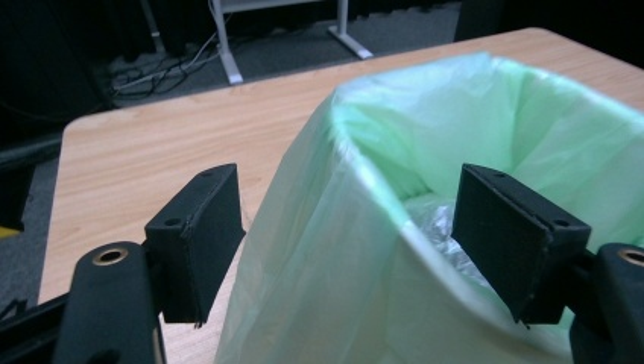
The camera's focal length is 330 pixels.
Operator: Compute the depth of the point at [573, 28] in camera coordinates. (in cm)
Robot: I'd estimate 110.2 cm.
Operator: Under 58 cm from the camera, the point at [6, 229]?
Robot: Nope
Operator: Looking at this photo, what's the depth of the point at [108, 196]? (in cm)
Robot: Its depth is about 30.9 cm.
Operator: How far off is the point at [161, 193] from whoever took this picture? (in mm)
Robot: Approximately 313 mm.
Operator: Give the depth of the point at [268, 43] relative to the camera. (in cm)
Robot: That's 206.9 cm.
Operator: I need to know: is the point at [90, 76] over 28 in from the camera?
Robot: Yep
